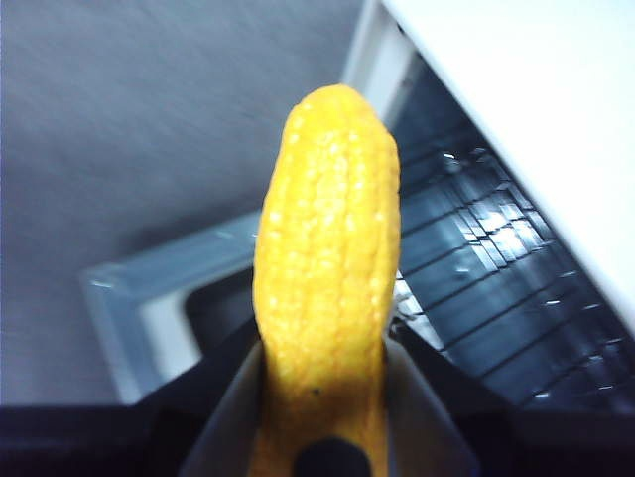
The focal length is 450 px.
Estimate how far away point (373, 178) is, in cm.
10.4
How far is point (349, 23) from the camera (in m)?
0.484
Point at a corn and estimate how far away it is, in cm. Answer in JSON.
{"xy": [327, 243], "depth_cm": 10.1}
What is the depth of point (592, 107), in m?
0.186
